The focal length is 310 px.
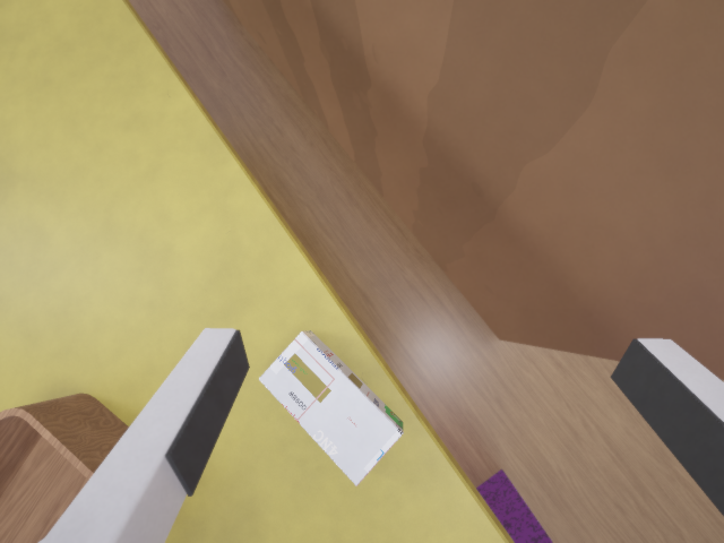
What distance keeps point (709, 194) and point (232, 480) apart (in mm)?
372

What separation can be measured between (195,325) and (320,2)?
1.748ft

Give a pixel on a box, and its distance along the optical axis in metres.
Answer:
[333, 405], 0.203 metres

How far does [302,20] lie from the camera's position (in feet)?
2.01

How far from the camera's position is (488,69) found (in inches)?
11.08

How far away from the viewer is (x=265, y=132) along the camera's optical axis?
1.13m

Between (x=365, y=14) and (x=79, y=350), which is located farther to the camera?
(x=365, y=14)

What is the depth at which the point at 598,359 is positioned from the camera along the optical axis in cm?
87.2

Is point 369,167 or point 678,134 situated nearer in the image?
point 678,134

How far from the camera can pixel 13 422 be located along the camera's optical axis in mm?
219

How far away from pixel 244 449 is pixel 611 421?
1.02m

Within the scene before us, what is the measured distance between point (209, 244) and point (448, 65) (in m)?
0.30

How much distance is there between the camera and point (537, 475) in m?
0.84

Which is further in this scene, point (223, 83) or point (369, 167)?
point (223, 83)

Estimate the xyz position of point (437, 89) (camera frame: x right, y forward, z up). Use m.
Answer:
(0.090, 0.370, 0.218)

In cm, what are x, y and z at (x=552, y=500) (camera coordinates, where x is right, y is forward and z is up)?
(51.3, 83.1, -61.7)

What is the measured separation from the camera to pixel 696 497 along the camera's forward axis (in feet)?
2.60

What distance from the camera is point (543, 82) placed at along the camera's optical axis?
0.24 m
